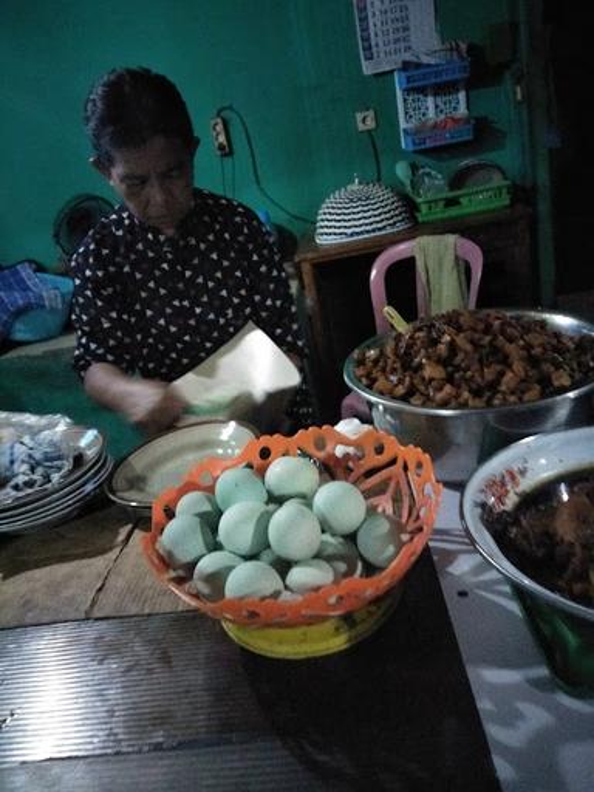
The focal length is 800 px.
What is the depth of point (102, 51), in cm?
303.5
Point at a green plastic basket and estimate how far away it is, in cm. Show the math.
Location: (463, 201)
Opposite edges: (416, 211), (511, 192)
Apparent size = √((511 - 416)² + (211 - 192)²) = 97 px
Actual size ≈ 35.1 cm
Depth = focal length × actual size / apparent size = 800 × 35.1 / 97 = 289.5 cm
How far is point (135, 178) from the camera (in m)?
1.712
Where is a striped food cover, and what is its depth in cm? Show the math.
Location: (362, 214)
Opposite edges: (316, 221), (409, 204)
Apparent size = √((409 - 316)² + (221 - 204)²) = 95 px
Actual size ≈ 34.0 cm
Depth = focal length × actual size / apparent size = 800 × 34.0 / 95 = 286.3 cm
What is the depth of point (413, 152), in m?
3.160
